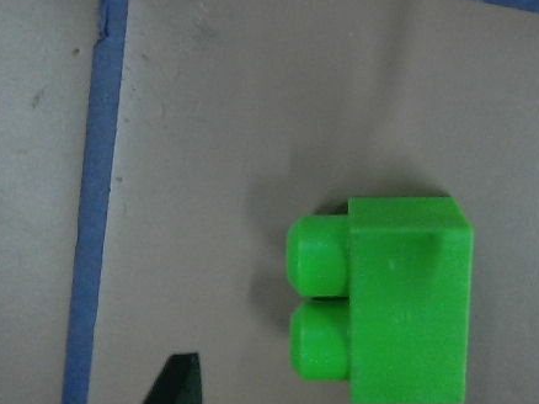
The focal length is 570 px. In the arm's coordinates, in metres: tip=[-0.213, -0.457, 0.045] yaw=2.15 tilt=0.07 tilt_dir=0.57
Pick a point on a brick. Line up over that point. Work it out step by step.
Brick: pixel (407, 306)
Going straight down, the gripper lands at: (367, 329)
Gap right in the image ~ 0.012 m
Gap up in the image ~ 0.008 m
Image right, in the arm's axes = (cos(yaw), sin(yaw)) = (cos(2.15), sin(2.15)) = (-0.547, 0.837)
Image up, in the arm's axes = (-sin(yaw), cos(yaw)) = (-0.837, -0.547)
Move = gap right * image right + gap up * image up = 0.012 * (-0.547, 0.837) + 0.008 * (-0.837, -0.547) = (-0.013, 0.006) m
New position = tip + move = (-0.213, -0.457) + (-0.013, 0.006) = (-0.226, -0.451) m
Distance to move = sqrt((-0.013)**2 + 0.006**2) = 0.014 m
Lined up before the move (within 0.02 m)? 0.014 < 0.02, so yes
